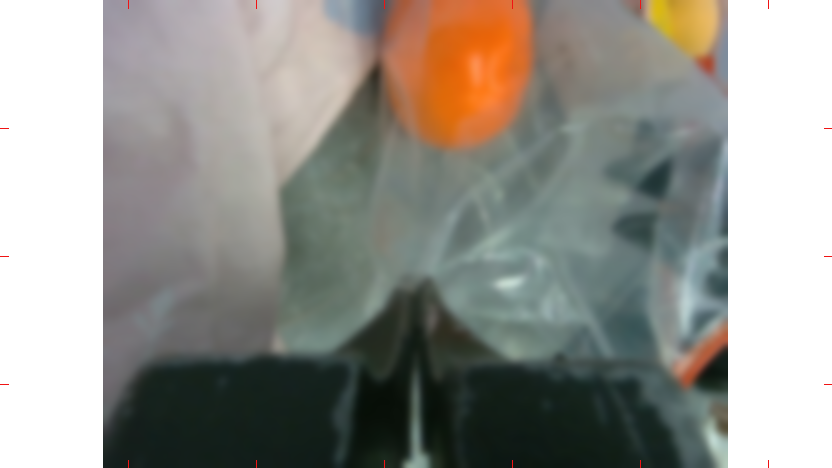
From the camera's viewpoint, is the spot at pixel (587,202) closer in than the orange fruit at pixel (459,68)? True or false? False
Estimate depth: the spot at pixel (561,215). 24.3 centimetres
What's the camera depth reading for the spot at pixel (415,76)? 17.4 centimetres
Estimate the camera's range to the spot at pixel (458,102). 17.4 centimetres
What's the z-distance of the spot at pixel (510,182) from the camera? 23.2 centimetres
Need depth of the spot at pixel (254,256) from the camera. 11.6 centimetres
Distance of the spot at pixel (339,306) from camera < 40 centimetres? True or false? True
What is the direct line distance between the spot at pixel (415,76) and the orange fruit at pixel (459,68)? 2.1 centimetres
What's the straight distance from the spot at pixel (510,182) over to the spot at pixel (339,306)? 12.4 centimetres
